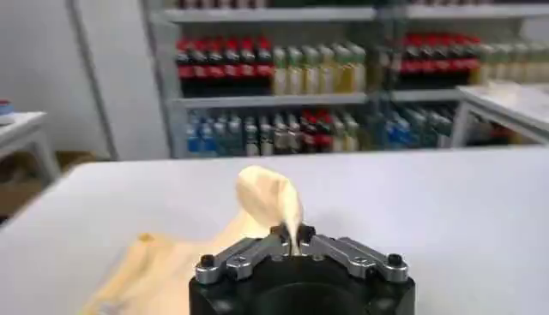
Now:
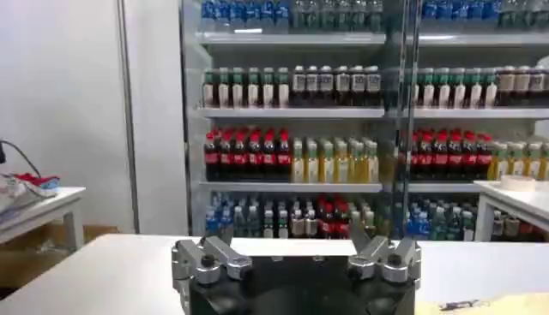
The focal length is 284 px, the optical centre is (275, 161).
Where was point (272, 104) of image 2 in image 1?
[246, 4]
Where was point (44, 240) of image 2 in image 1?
[14, 169]
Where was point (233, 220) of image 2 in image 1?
[215, 137]
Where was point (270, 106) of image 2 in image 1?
[245, 7]
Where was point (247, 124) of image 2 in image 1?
[221, 30]
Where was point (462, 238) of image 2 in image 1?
[438, 144]
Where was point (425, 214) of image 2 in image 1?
[405, 123]
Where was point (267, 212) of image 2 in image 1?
[248, 128]
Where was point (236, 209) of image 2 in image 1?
[216, 126]
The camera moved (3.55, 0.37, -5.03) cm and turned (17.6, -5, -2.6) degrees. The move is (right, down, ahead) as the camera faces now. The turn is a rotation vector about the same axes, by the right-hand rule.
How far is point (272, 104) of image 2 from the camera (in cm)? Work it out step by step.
In image 1: (246, 4)
Lens distortion: small
Corrected for the turn = (246, 4) rotated by (-17.6, 5, 2.6) degrees = (277, 104)
Disparity in x = 277 - 272 = 5 px, too small to triangulate
Depth by eye ~ 138.4 cm
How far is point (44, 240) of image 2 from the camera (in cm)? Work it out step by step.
In image 1: (14, 169)
Lens distortion: small
Corrected for the turn = (14, 169) rotated by (-17.6, 5, 2.6) degrees = (43, 245)
Disparity in y = 245 - 240 = 5 px, too small to triangulate
Depth by eye ~ 199.7 cm
